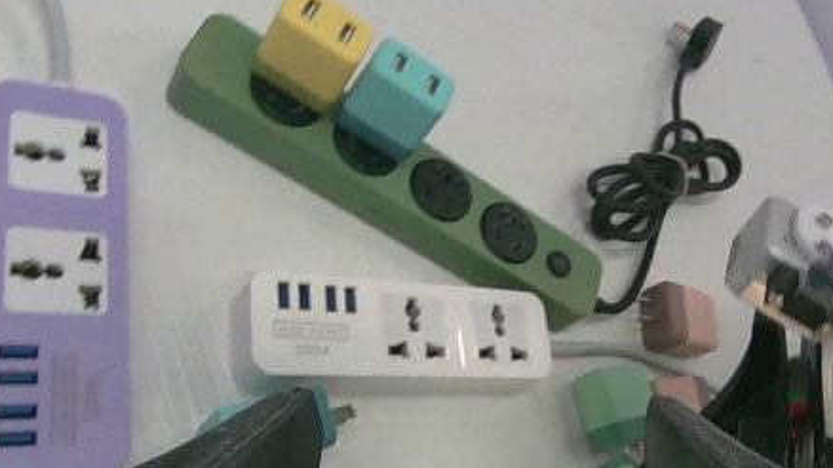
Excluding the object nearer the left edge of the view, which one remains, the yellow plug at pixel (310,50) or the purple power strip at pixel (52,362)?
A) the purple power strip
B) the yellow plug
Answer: B)
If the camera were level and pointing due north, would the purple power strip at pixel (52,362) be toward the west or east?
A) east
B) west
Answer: B)
